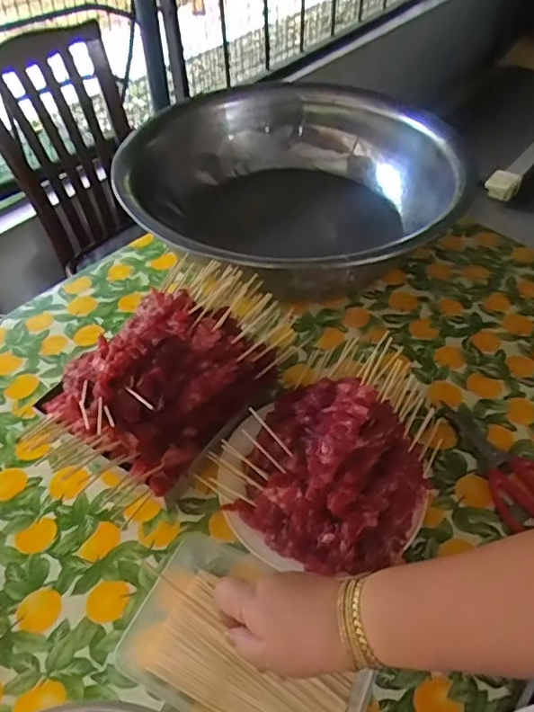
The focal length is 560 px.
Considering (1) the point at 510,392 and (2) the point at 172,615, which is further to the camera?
(1) the point at 510,392

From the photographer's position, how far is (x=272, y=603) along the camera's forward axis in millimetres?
439

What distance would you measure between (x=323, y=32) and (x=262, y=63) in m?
0.306

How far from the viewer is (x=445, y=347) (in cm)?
87.8

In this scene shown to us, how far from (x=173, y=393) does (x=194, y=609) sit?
0.793 feet

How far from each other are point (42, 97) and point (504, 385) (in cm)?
123.0

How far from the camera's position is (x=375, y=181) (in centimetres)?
112.6

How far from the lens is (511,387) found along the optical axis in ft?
2.713

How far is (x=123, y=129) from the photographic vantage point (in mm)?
1494

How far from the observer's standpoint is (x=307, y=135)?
1.174 meters

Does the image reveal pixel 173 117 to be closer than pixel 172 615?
No

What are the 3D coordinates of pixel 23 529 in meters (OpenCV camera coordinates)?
(-0.293, 0.208, 0.676)

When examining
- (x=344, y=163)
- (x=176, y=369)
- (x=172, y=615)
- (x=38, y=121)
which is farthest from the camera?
(x=38, y=121)

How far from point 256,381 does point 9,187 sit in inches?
44.93

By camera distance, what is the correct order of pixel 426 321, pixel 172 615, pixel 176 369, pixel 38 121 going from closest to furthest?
pixel 172 615
pixel 176 369
pixel 426 321
pixel 38 121

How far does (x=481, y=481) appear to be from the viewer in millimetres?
710

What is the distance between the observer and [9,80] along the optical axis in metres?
1.295

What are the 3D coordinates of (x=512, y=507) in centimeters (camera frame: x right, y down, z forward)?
(30.0, 18.5, 68.6)

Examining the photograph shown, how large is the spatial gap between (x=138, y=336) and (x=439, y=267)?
591 mm

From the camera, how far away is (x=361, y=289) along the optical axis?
97.9cm

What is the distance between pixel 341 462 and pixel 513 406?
0.332 metres

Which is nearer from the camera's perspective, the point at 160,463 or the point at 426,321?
the point at 160,463

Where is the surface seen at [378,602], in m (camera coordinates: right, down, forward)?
(0.078, 0.173, 0.394)
